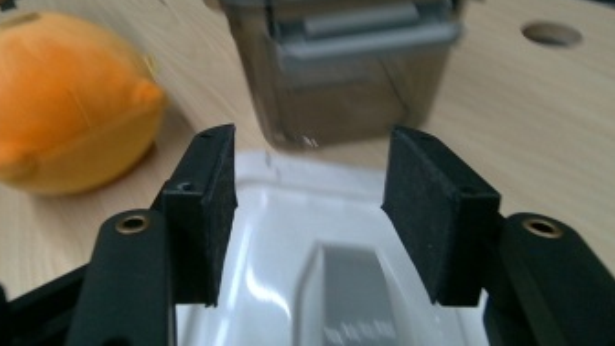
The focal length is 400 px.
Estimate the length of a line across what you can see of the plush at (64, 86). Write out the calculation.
Physical size ≈ 12.1 cm
Edge pixels: (30, 190), (87, 20)
Size in pixels = √((87 - 30)² + (190 - 20)²) = 179 px
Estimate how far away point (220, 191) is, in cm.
8.1
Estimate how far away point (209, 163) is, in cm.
8.1
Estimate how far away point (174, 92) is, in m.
0.367
